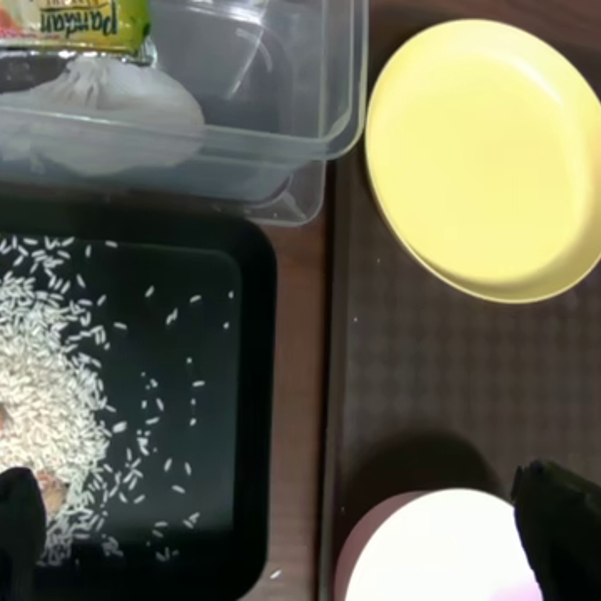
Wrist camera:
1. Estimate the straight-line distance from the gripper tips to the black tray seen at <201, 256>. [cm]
22
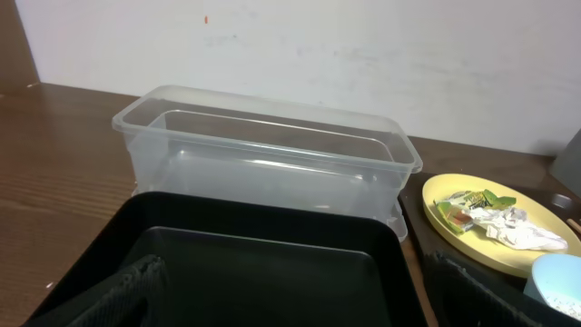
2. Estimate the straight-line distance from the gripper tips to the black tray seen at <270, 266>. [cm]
21
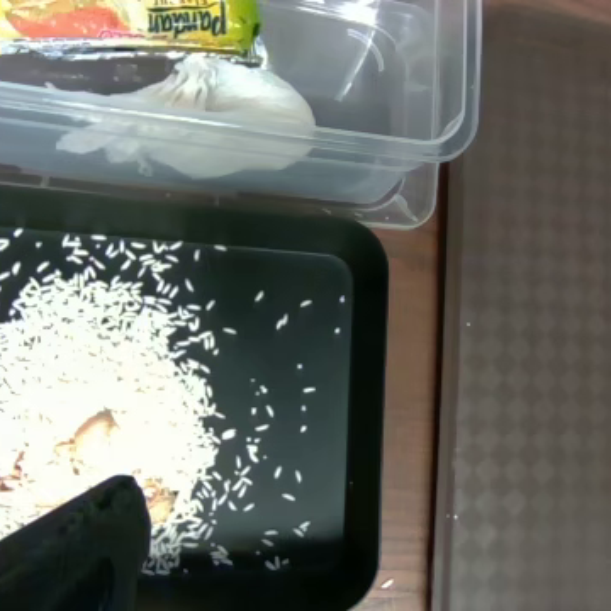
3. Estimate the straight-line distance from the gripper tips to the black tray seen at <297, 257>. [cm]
22
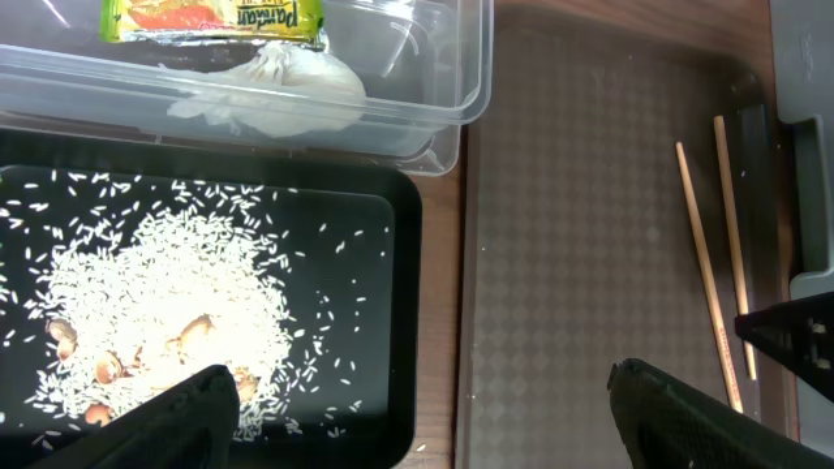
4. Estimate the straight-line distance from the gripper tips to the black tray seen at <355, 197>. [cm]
22
